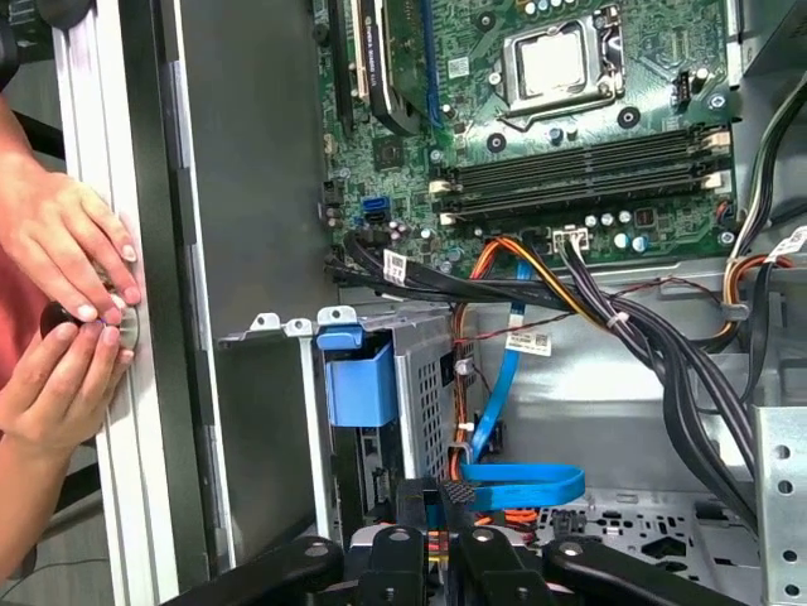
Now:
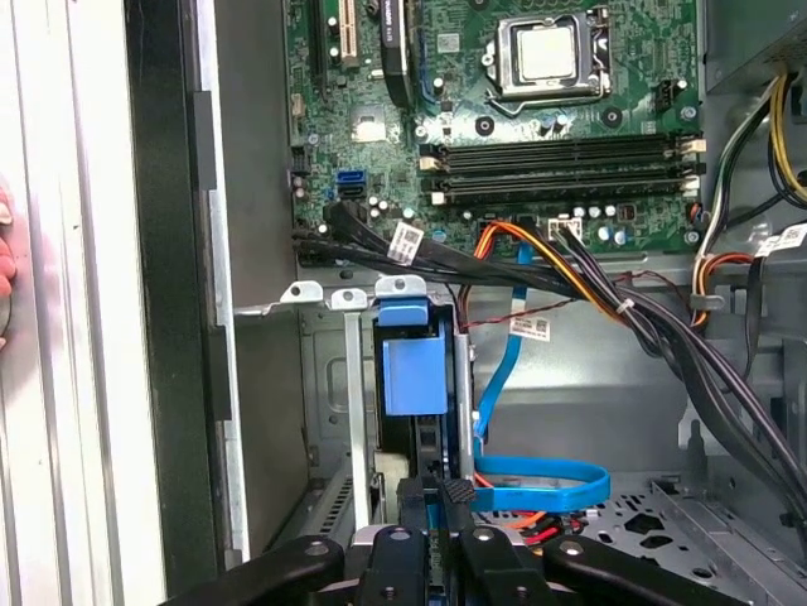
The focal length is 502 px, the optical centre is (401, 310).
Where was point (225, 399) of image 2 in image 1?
[209, 410]
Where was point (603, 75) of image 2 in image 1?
[614, 75]
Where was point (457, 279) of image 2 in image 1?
[450, 298]
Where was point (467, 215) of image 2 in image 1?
[478, 232]
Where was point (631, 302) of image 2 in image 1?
[624, 315]
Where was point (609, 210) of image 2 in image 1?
[623, 216]
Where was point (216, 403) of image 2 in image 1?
[203, 413]
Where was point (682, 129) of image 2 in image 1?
[707, 121]
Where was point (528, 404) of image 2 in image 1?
[559, 416]
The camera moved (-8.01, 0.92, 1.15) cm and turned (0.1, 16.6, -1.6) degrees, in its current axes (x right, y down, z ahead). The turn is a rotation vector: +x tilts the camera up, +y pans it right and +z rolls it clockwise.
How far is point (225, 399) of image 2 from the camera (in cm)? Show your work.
Same point in image 1: (209, 410)
Lens distortion: small
Corrected for the turn = (209, 410) rotated by (-0.1, -16.6, 1.6) degrees = (12, 420)
Parallax in x = 12 - 225 = -213 px
Pixels from centre = 12 - 401 = -389 px
Depth = (focal length * move right - pixels from centre * move ahead) / parallax = (502 * (-8.01) - (-389) * 1.15) / (-213) = (-4021.02 - (-447.35)) / (-213) = -3573.67 / (-213) = 16.8 cm
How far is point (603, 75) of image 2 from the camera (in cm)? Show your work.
Same point in image 1: (614, 75)
Lens distortion: small
Corrected for the turn = (614, 75) rotated by (-0.1, -16.6, 1.6) degrees = (463, 97)
Parallax in x = 463 - 603 = -140 px
Pixels from centre = 463 - 401 = 62 px
Depth = (focal length * move right - pixels from centre * move ahead) / parallax = (502 * (-8.01) - 62 * 1.15) / (-140) = (-4021.02 - 71.3) / (-140) = -4092.32 / (-140) = 29.2 cm
